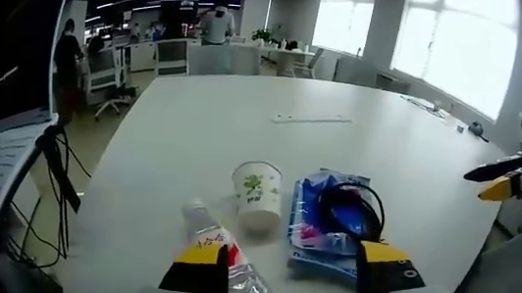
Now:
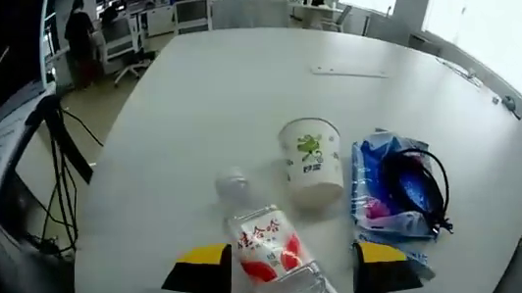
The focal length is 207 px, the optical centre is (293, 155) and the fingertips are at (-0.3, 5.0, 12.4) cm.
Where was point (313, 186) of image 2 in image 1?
[253, 213]
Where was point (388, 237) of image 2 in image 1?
[319, 255]
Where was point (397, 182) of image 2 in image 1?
[330, 211]
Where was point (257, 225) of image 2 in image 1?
[208, 237]
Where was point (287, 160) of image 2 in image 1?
[237, 194]
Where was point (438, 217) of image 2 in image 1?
[373, 238]
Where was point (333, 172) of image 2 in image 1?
[270, 203]
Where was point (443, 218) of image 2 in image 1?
[379, 238]
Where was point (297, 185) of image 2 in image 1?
[242, 213]
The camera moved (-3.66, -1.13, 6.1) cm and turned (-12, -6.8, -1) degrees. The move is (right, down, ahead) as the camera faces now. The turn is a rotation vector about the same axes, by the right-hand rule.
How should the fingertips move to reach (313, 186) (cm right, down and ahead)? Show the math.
In image 1: (253, 213)
Lens distortion: small
With the camera's turn undone = (253, 213) rotated by (12, 6.8, 1) degrees = (278, 167)
Shift in x = 278 - 313 = -35 px
Pixels from centre = 278 - 293 = -15 px
Depth = (focal length * move right - pixels from centre * move ahead) / shift = (207 * (-3.66) - (-15) * 6.1) / (-35) = (-757.62 - (-91.5)) / (-35) = -666.12 / (-35) = 19.0 cm
Right of the camera = (x - centre x) * depth / focal length = (313 - 293) * 19.0 / 207 = 1.8 cm
Down from the camera = (y - centre y) * depth / focal length = (186 - 155) * 19.0 / 207 = 2.8 cm
Offset = (right, down, depth) - fingertips = (1.8, 2.8, 19.0) - (-0.3, 5.0, 12.4) = (2.1, -2.2, 6.6) cm
Between the fingers? no
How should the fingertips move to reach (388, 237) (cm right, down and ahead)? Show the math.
In image 1: (319, 255)
Lens distortion: too large to triangulate
Depth ≈ 18.5 cm
Right of the camera ≈ 9.8 cm
Down from the camera ≈ 8.5 cm
Offset = (right, down, depth) - fingertips = (9.8, 8.5, 18.5) - (-0.3, 5.0, 12.4) = (10.1, 3.5, 6.1) cm
Between the fingers? no
